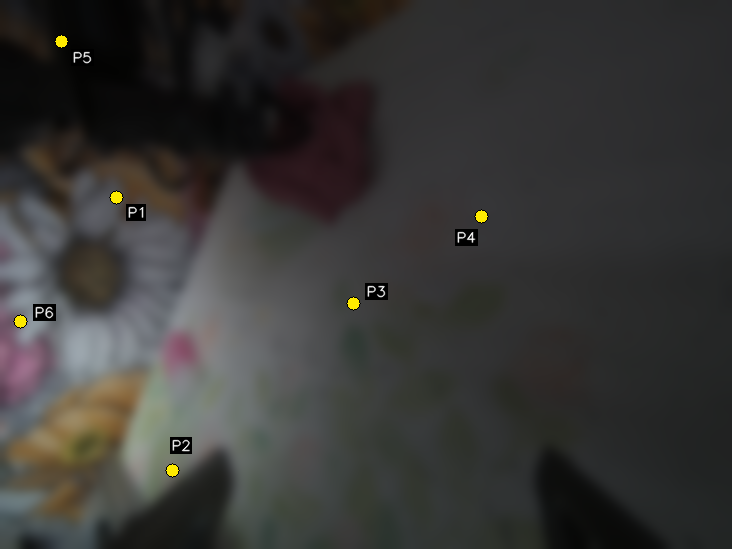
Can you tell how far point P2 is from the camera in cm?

Roughly 41.8 cm from the viewpoint.

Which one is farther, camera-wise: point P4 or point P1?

Point P1 is the farther one.

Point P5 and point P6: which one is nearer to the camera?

Point P5 is nearer.

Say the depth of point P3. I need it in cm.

Close to 30.5 cm.

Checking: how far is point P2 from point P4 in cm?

48.9 cm or so.

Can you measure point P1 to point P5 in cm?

That's roughly 39.1 cm.

